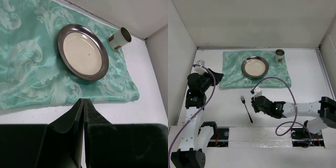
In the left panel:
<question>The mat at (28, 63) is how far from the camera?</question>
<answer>37.4 cm.</answer>
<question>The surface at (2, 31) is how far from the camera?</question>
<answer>36.8 cm.</answer>
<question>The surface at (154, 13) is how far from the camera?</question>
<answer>73.0 cm.</answer>
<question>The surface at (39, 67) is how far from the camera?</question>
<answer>38.8 cm.</answer>
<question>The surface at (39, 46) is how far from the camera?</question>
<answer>40.7 cm.</answer>
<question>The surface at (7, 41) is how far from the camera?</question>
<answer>36.6 cm.</answer>
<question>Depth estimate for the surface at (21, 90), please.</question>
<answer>33.7 cm.</answer>
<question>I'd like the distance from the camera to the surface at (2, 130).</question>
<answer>3.4 cm.</answer>
